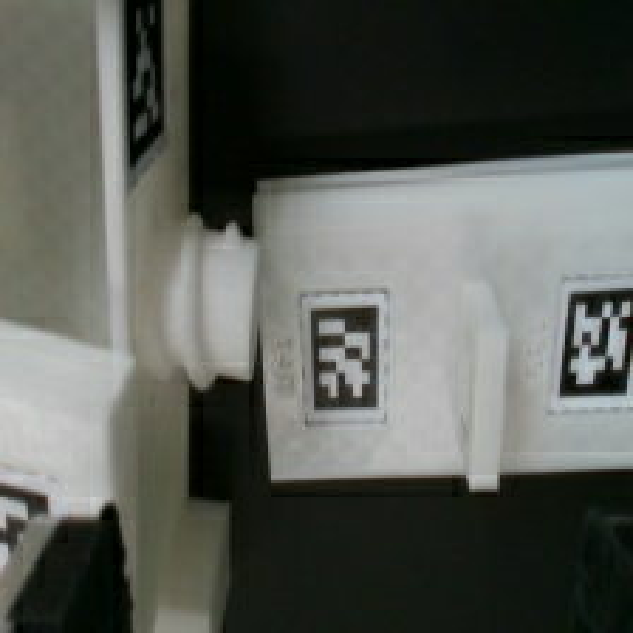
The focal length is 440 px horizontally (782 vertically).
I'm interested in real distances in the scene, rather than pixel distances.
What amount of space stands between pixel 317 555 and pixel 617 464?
10.2 cm

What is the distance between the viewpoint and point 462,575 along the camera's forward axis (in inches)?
6.67

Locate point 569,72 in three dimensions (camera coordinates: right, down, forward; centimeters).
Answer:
(6.9, -3.7, 12.5)

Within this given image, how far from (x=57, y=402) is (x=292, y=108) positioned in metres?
0.074

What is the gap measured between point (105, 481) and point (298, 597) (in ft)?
0.328

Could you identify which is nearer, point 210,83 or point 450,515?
point 210,83

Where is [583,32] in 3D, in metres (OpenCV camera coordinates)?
(0.072, -0.043, 0.122)

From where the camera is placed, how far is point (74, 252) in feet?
0.460

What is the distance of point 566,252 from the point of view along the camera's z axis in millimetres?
126

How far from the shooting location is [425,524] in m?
0.164

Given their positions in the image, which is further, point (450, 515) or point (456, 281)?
point (450, 515)

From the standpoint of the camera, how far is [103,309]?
0.475ft

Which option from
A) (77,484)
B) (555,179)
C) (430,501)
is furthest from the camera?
(430,501)

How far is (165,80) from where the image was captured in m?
0.109

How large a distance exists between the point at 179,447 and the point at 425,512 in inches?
3.45

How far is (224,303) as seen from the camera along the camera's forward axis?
102 mm

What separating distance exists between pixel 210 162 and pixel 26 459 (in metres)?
0.065

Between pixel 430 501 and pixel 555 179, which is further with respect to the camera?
pixel 430 501

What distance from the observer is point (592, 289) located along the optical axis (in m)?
0.129

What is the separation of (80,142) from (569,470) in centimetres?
17.0

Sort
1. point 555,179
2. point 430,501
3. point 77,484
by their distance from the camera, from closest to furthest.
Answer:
point 77,484
point 555,179
point 430,501

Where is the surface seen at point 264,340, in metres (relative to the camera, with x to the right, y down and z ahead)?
(-0.017, 0.005, 0.135)

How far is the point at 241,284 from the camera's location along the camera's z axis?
10.3 cm
